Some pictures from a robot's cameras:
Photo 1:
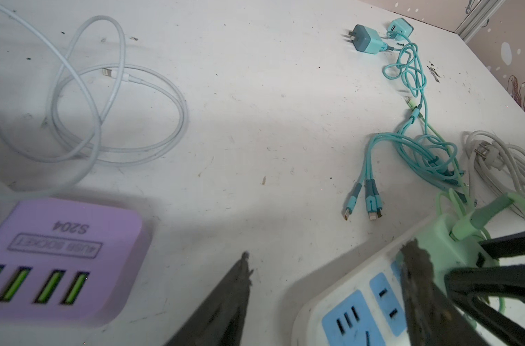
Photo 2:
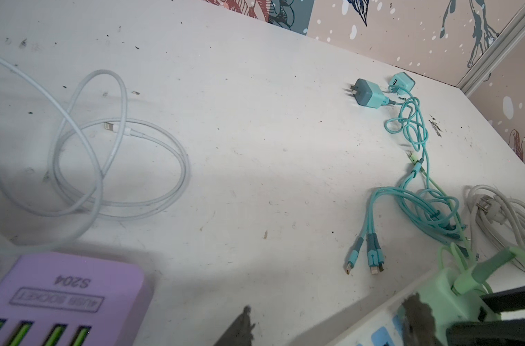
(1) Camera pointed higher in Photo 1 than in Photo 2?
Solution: No
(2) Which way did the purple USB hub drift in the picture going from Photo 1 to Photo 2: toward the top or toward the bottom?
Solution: Toward the bottom
